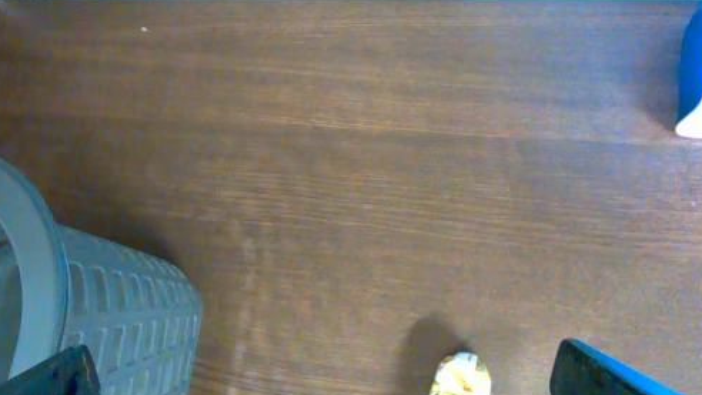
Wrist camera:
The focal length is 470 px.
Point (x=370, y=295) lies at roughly 44.9 cm from the camera.
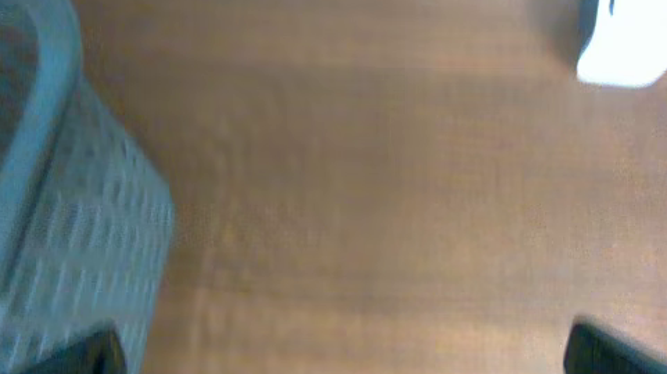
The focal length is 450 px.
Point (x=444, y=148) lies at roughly 49.4 cm from the camera.
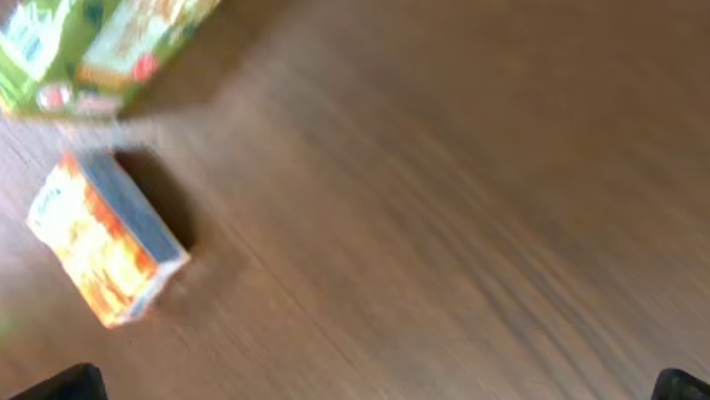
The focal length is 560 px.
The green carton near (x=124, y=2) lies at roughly 22.5 cm from the camera.
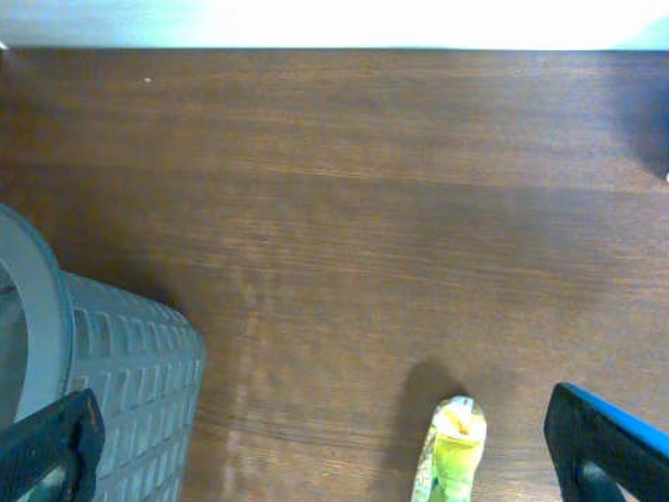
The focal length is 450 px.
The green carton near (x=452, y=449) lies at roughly 38.5 cm from the camera.
